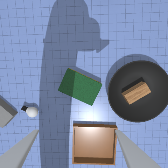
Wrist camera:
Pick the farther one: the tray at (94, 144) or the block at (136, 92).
tray
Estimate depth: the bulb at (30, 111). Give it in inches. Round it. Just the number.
13
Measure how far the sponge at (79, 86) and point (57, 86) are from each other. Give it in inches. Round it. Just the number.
3
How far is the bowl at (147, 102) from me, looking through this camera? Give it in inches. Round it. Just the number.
14
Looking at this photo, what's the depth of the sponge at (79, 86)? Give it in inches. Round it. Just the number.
13
